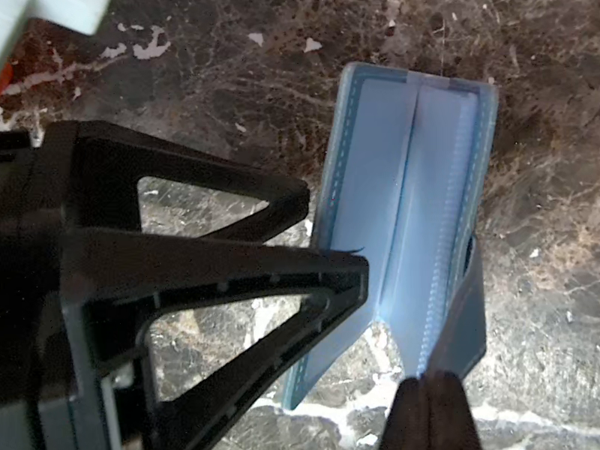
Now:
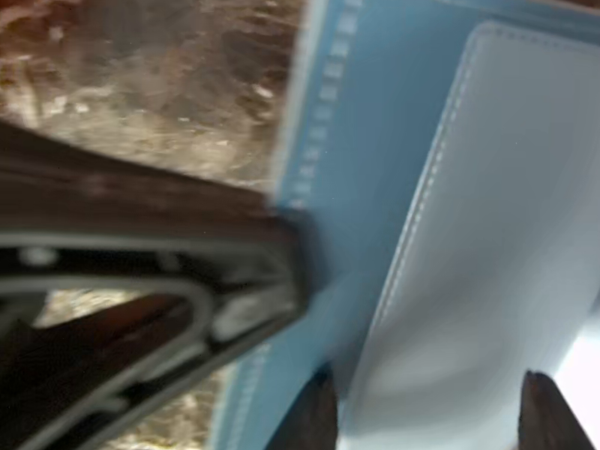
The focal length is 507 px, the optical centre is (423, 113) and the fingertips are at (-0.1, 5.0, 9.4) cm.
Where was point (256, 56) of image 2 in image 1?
[237, 105]
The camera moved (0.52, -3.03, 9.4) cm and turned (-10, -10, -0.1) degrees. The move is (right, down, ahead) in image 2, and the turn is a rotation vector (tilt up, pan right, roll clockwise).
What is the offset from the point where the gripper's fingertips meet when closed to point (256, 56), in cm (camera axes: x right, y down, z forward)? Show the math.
Same point in image 1: (237, 105)
Lens distortion: small
Without the rotation = (237, 105) rotated by (10, 10, 0.1) degrees = (330, 17)
Disparity in x = 330 - 256 = 74 px
Pixels from centre = 330 - 423 = -93 px
Depth = (focal length * move right - pixels from centre * move ahead) / disparity = (507 * 0.52 - (-93) * 9.4) / 74 = (263.64 - (-874.2)) / 74 = 1137.84 / 74 = 15.4 cm
Right of the camera = (x - centre x) * depth / focal length = (256 - 423) * 15.4 / 507 = -5.1 cm
Down from the camera = (y - centre y) * depth / focal length = (56 - 113) * 15.4 / 507 = -1.7 cm
Offset = (right, down, depth) - fingertips = (-5.1, -1.7, 15.4) - (-0.1, 5.0, 9.4) = (-5.0, -6.7, 6.0) cm
Is that point where the fingertips would close? no
